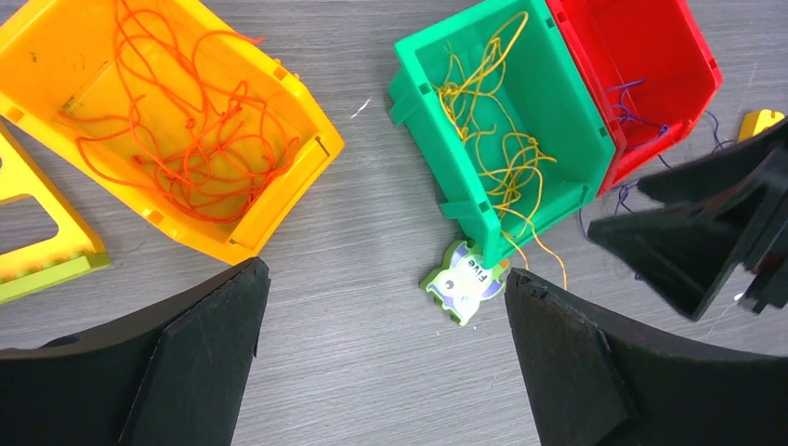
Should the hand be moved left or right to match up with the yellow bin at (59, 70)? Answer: Left.
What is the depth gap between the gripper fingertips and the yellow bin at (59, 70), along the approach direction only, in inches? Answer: 6.1in.
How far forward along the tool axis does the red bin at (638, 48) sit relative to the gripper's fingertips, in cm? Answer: 28.2cm.
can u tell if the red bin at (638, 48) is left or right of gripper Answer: Right.
